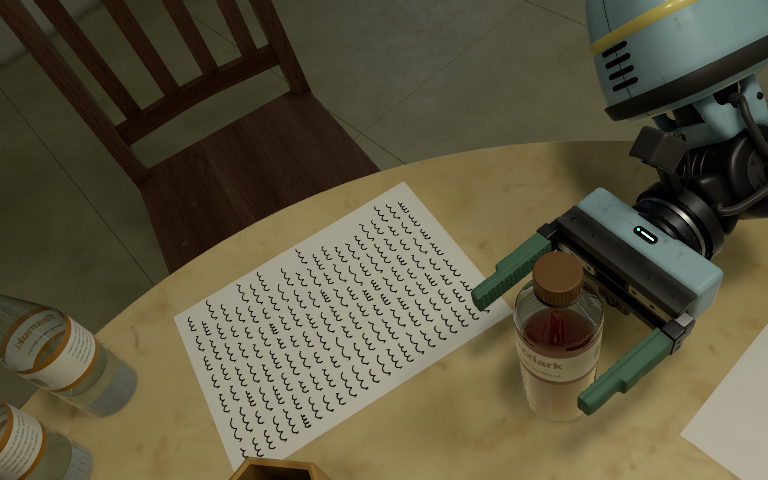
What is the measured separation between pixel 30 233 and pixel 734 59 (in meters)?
2.011

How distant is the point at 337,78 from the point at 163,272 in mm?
821

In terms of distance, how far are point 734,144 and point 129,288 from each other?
1595 millimetres

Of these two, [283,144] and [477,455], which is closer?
[477,455]

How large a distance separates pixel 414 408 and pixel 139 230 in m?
1.483

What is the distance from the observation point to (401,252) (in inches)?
26.32

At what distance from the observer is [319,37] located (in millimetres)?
2182

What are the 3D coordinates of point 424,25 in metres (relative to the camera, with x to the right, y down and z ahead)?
(0.134, -0.712, 2.091)

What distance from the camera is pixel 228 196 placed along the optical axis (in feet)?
3.914

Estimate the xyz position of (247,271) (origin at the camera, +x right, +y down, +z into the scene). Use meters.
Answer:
(-0.152, 0.035, 0.700)

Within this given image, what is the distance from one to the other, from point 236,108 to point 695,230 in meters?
1.810

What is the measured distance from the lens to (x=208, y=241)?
1.139 m

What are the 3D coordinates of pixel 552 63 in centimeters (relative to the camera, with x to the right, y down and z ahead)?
(49.6, -52.0, 185.6)

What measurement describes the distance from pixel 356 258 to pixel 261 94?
5.019 ft

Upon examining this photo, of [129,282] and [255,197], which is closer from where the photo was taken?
[255,197]

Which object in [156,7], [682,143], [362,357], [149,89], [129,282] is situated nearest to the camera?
[682,143]

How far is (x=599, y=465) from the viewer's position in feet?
1.664

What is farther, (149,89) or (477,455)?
(149,89)

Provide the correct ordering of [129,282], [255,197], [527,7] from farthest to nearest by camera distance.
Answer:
[527,7]
[129,282]
[255,197]

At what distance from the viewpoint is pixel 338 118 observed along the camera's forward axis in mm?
1925

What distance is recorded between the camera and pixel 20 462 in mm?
521

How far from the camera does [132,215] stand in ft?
6.177

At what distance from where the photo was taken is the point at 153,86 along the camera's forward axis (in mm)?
2234
